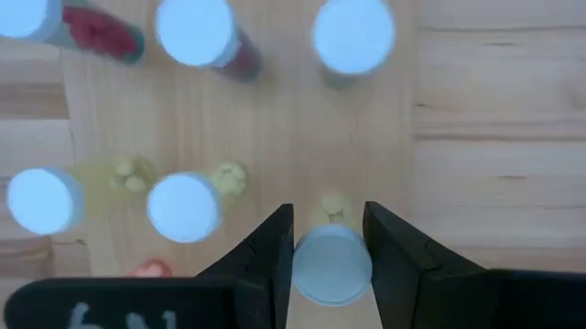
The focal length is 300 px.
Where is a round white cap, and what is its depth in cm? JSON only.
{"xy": [184, 206], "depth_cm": 10.9}
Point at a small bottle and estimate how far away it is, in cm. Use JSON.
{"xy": [202, 37], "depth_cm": 10.0}
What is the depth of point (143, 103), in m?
0.18
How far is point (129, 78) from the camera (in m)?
0.17
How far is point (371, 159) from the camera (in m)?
0.16
